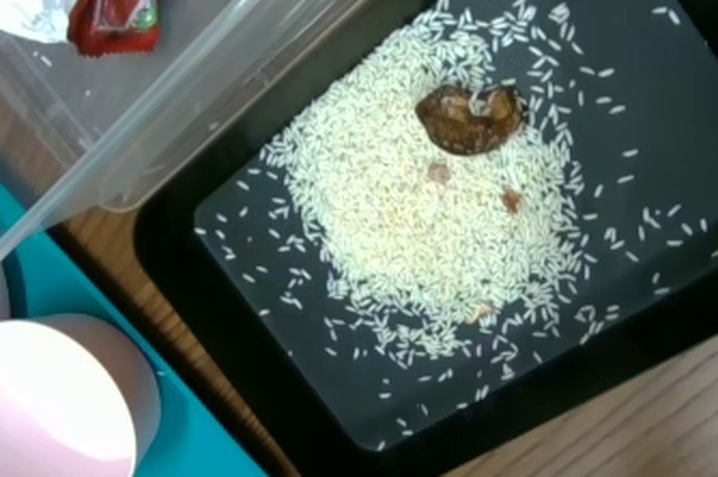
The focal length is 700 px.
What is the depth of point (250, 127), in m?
0.34
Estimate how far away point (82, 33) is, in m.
0.31
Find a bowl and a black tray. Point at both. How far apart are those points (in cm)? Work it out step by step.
Bowl: at (56, 389), depth ≈ 41.4 cm
Black tray: at (370, 443), depth ≈ 38.1 cm
Difference across the image ≈ 18.8 cm
Depth difference = 41.4 − 38.1 = 3.3 cm
Total distance = √(difference across the image² + depth difference²) = √(18.8² + 3.3²) = 19.1 cm
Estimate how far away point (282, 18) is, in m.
0.29
